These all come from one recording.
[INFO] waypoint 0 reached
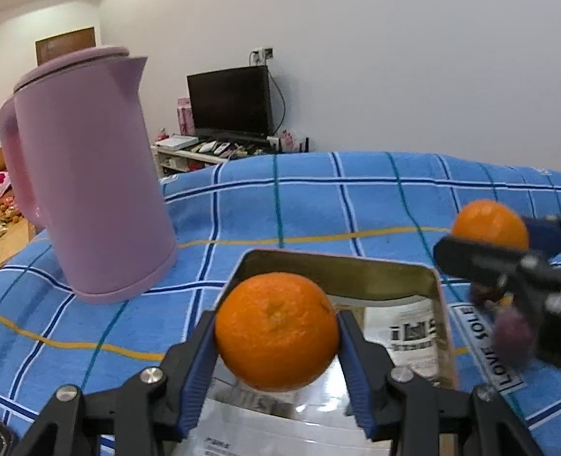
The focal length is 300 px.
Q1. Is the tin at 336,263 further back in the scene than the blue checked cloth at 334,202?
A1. No.

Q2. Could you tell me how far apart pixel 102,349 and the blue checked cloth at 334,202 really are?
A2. About 11.0 inches.

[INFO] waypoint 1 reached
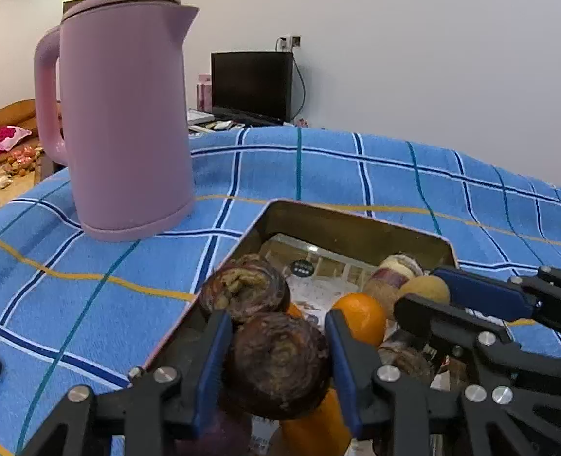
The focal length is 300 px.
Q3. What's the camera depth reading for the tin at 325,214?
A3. About 9.2 inches.

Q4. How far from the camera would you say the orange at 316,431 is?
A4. About 3.9 inches.

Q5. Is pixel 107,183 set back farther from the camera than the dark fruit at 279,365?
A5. Yes.

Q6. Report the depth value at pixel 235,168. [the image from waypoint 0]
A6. About 14.9 inches.

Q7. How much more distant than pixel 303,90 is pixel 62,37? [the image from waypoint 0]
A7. About 36.1 inches.

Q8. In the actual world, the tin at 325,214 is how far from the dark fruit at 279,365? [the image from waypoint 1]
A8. About 6.1 inches.

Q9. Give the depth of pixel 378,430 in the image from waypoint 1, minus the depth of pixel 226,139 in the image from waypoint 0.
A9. -74.6 inches.

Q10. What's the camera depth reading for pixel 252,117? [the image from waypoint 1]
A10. About 73.7 inches.

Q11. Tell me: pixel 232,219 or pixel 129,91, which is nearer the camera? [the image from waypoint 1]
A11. Pixel 129,91.

